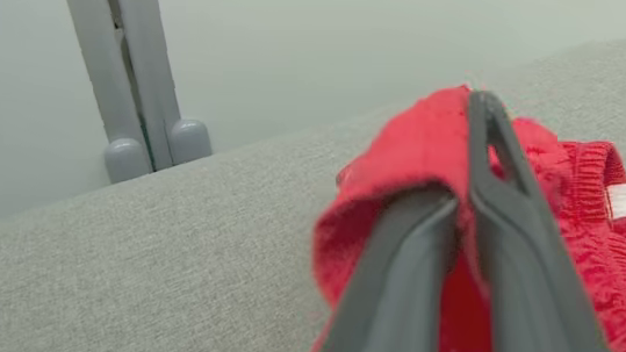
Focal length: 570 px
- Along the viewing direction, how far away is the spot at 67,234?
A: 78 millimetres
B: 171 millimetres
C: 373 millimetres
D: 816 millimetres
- C
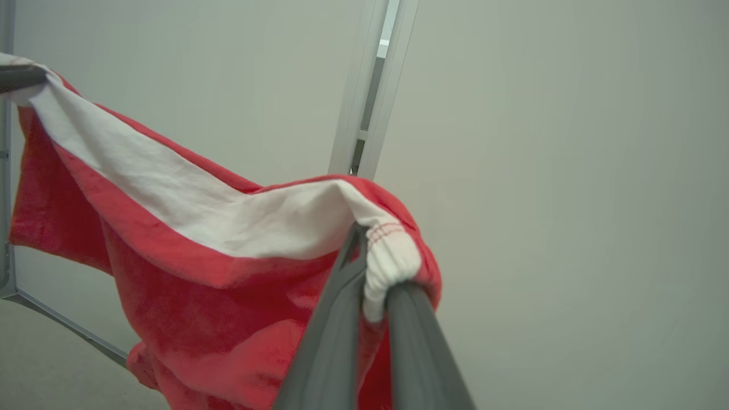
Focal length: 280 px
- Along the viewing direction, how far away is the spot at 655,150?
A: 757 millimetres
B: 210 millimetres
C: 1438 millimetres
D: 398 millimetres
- D
